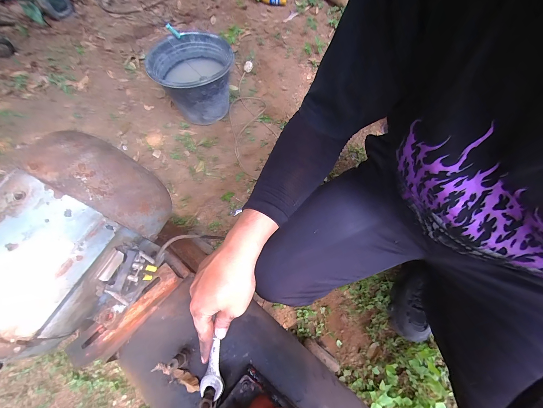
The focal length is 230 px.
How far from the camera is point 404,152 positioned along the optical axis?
0.29 metres

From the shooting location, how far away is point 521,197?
8.47 inches

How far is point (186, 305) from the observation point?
1.259 ft

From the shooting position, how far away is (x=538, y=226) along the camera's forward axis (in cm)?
21.9

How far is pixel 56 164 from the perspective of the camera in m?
0.23

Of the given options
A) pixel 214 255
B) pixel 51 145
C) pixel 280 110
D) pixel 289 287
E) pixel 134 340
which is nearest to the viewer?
pixel 51 145

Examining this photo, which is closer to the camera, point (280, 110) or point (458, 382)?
point (458, 382)

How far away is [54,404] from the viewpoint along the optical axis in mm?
545

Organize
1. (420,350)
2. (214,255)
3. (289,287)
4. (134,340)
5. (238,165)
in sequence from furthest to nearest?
(238,165) > (420,350) > (289,287) > (134,340) > (214,255)

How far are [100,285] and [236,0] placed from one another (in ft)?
4.43

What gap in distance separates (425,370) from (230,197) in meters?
0.69

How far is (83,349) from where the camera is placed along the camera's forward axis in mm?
314

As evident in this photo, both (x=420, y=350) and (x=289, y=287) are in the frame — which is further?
(x=420, y=350)

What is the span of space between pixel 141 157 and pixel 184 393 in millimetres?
754

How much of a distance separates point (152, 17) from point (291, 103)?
77.9cm

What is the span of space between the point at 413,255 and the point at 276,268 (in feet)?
0.85

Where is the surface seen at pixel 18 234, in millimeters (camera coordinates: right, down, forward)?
(-236, 29, 215)

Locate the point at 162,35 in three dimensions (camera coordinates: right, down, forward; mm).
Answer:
(-509, -784, 1073)

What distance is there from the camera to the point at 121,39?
3.305ft

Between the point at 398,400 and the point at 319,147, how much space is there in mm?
608

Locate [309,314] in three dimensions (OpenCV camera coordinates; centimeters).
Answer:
(10.6, 30.7, 64.1)

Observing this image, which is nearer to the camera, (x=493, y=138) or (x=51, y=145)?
(x=493, y=138)

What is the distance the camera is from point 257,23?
3.531ft
